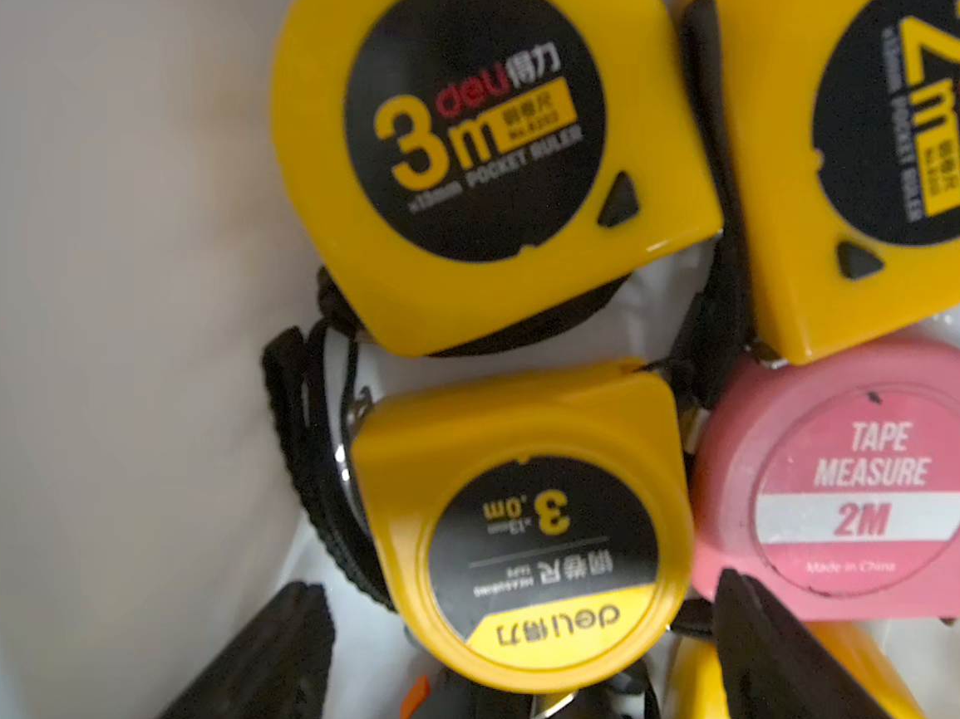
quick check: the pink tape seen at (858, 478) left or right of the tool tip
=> right
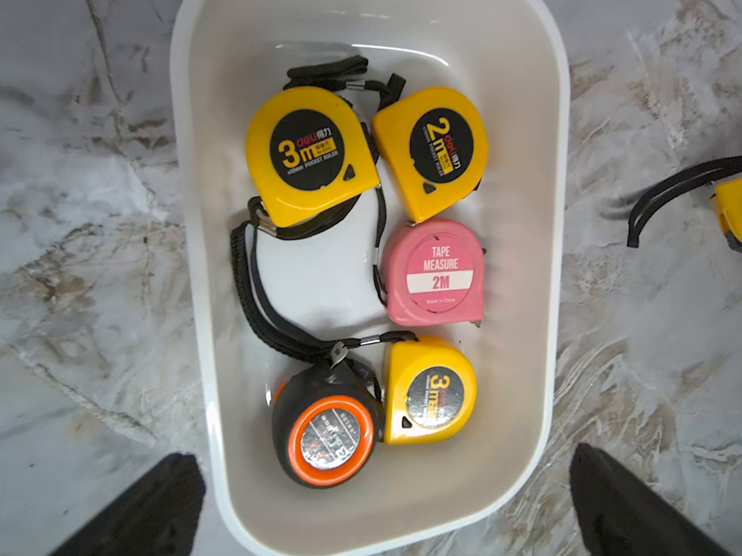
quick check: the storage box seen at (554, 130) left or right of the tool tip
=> right
